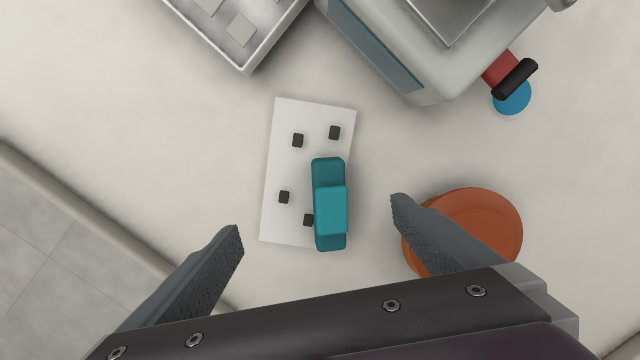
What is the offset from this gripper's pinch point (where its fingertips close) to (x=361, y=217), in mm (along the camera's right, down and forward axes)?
(56, 15, 138)

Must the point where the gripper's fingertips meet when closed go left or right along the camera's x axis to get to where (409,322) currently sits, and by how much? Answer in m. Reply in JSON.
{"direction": "right", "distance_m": 0.023}

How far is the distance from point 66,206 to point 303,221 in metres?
0.274

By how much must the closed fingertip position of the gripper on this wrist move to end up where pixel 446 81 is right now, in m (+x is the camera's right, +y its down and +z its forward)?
(0.103, -0.110, 0.017)

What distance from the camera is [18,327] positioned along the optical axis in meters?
1.361

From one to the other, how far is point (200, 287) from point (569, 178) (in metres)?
0.413

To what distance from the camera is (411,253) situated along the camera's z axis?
29.2 cm

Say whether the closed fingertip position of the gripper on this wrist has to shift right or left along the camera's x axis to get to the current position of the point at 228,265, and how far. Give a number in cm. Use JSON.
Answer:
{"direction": "left", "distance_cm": 5.4}

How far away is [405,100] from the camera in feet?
0.950

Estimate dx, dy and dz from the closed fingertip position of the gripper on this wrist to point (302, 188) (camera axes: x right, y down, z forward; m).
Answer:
(-0.018, -0.022, 0.123)

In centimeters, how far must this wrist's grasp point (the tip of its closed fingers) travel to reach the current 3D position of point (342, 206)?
9.3

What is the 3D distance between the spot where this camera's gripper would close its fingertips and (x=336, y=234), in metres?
0.114

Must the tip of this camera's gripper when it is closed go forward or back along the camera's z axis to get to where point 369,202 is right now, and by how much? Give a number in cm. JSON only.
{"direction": "forward", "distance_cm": 13.4}

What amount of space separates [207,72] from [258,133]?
8.6cm

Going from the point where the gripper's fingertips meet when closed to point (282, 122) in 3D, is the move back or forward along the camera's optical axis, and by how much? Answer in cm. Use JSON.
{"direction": "forward", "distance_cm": 10.6}

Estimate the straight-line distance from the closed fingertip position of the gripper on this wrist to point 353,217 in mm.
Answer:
147

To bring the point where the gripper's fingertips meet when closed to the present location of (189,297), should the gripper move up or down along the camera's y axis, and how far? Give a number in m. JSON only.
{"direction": "down", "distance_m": 0.021}

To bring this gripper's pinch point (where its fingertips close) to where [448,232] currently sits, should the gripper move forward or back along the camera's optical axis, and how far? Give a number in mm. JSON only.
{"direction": "back", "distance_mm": 72}

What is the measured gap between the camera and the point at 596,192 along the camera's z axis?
31.5 cm

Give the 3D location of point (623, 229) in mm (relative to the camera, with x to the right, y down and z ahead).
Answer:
(391, 64, 326)
